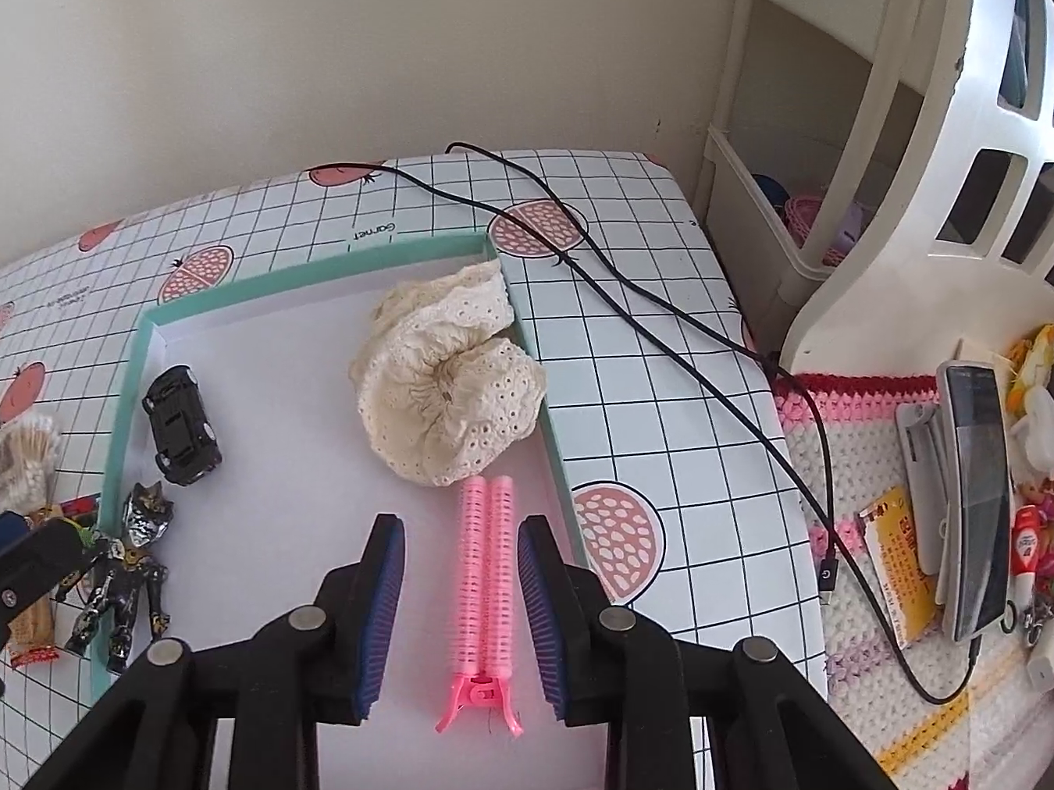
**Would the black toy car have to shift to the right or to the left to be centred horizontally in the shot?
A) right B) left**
A

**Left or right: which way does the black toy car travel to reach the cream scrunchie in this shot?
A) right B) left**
A

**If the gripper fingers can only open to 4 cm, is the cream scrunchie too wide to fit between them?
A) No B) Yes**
B

